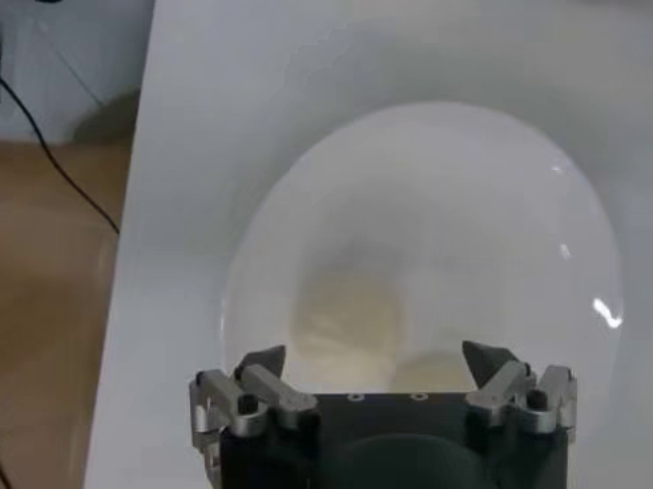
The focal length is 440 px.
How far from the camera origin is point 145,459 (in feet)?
1.001

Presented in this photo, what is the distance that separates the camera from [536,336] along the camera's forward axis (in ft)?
1.138

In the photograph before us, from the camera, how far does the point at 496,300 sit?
339 millimetres

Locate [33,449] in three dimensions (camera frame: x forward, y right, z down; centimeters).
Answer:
(94.5, -61.0, 43.0)

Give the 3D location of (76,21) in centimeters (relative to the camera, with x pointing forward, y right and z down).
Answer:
(73.9, -40.3, -36.0)

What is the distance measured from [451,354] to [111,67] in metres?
0.744

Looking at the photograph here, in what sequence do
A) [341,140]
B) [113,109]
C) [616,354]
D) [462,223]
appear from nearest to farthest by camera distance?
[341,140] → [462,223] → [616,354] → [113,109]

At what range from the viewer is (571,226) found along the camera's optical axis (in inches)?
13.26

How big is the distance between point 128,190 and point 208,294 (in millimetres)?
84

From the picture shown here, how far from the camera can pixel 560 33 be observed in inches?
13.23

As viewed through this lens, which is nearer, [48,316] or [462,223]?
[462,223]

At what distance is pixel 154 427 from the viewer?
30.5 centimetres

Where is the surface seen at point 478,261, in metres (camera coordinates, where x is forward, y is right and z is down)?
(0.333, 0.118, 0.013)

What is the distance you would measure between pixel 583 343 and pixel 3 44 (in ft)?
2.988

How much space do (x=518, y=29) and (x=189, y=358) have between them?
34.4cm

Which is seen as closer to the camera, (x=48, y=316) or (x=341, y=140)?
(x=341, y=140)

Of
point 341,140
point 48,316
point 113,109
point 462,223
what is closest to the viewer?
point 341,140

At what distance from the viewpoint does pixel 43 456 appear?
0.949m

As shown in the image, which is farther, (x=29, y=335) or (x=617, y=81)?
(x=29, y=335)

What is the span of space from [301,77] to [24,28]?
0.668 meters

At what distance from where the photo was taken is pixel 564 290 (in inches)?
13.61

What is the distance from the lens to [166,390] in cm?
30.4

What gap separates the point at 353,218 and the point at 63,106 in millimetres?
684
